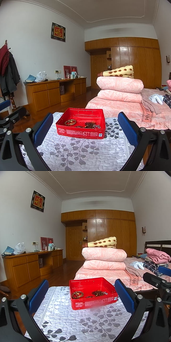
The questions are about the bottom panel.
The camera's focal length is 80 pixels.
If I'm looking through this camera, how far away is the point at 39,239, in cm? 230.9
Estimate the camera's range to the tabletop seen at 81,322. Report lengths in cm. 24.6
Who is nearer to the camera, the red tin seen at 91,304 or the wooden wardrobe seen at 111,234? red tin
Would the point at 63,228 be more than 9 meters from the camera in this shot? no
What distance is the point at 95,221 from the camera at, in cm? 345.3
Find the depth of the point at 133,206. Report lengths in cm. 297.9
